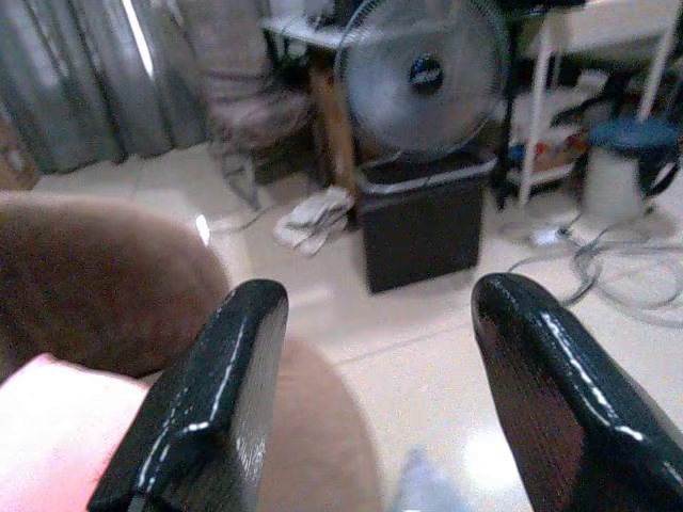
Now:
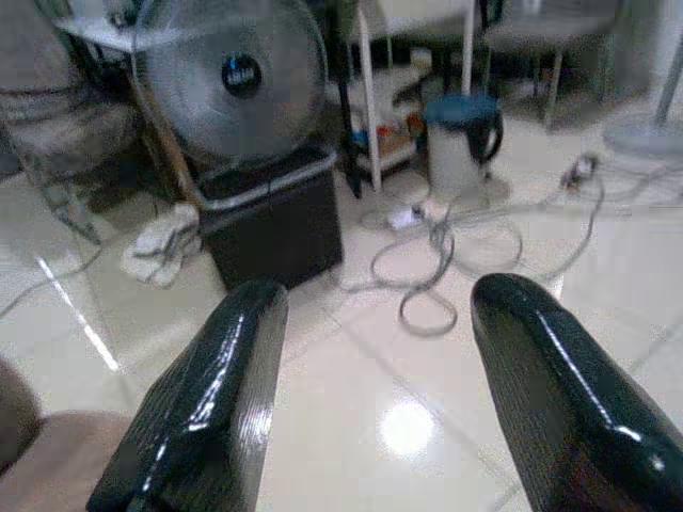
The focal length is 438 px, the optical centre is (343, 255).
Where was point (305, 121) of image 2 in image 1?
[472, 125]
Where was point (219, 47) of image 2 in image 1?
[413, 49]
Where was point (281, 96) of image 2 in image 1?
[455, 99]
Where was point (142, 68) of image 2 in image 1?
[343, 62]
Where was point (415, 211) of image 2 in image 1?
[561, 232]
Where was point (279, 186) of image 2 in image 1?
[436, 181]
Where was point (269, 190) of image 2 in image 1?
[426, 183]
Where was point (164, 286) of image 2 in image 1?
[309, 255]
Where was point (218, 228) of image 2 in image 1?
[372, 210]
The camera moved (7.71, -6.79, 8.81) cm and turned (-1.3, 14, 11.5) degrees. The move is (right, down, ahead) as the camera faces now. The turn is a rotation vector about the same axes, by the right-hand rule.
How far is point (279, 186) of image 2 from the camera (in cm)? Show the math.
Same point in image 1: (436, 181)
Lens distortion: small
Corrected for the turn = (436, 181) rotated by (1.3, -14, -11.5) degrees = (311, 166)
Parallax in x = 311 - 279 = 32 px
Pixels from centre = 311 - 343 = -32 px
Depth = (focal length * move right - pixels from centre * move ahead) / parallax = (438 * 7.71 - (-32) * 8.81) / 32 = (3376.98 - (-281.92)) / 32 = 3658.9 / 32 = 114.3 cm
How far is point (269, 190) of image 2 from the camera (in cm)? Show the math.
Same point in image 1: (426, 183)
Lens distortion: small
Corrected for the turn = (426, 183) rotated by (1.3, -14, -11.5) degrees = (302, 169)
Parallax in x = 302 - 269 = 33 px
Pixels from centre = 302 - 343 = -41 px
Depth = (focal length * move right - pixels from centre * move ahead) / parallax = (438 * 7.71 - (-41) * 8.81) / 33 = (3376.98 - (-361.21)) / 33 = 3738.19 / 33 = 113.3 cm
